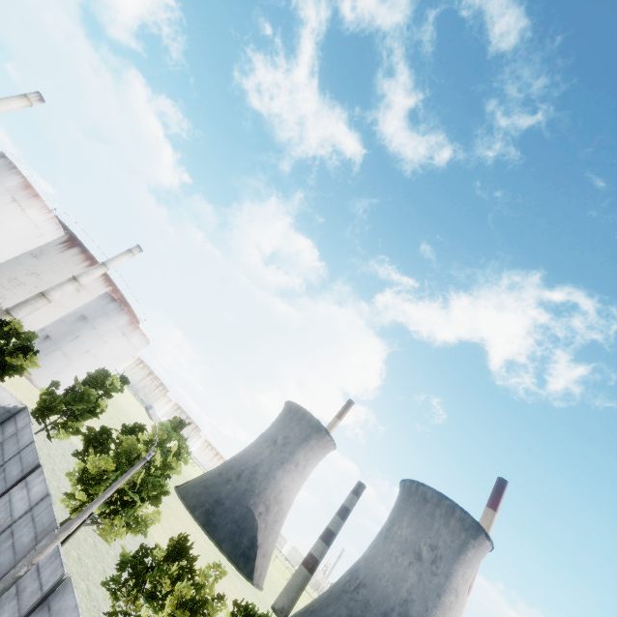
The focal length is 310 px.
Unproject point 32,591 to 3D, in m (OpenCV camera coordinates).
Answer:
(-11.86, 12.14, 13.27)

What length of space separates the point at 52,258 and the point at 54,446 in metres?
61.1

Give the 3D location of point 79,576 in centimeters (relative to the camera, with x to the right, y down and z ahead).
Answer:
(-1628, 1908, 2198)

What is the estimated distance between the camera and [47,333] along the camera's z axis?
52.0m

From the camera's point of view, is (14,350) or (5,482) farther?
(14,350)

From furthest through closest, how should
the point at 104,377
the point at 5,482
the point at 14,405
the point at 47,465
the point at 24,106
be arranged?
the point at 24,106 → the point at 47,465 → the point at 104,377 → the point at 14,405 → the point at 5,482

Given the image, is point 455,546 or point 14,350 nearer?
point 14,350

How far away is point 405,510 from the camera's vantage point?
78.9 m

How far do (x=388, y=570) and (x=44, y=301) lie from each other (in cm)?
8598

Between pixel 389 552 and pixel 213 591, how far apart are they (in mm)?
74152

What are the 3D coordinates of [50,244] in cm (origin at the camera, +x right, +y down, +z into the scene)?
(-6602, -1643, 7913)

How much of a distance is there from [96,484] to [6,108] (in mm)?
52560

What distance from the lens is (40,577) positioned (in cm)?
1361

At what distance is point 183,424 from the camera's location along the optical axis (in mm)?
21427

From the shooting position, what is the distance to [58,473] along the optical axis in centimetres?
3203

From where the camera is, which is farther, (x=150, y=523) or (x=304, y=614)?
(x=304, y=614)

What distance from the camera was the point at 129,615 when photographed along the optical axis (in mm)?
14496

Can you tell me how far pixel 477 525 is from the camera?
7309cm

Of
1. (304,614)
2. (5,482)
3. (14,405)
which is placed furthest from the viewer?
(304,614)

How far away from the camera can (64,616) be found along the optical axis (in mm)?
12308

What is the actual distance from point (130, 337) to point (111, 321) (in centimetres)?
428

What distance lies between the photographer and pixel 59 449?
37.5 m

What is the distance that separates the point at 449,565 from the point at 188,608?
7882cm
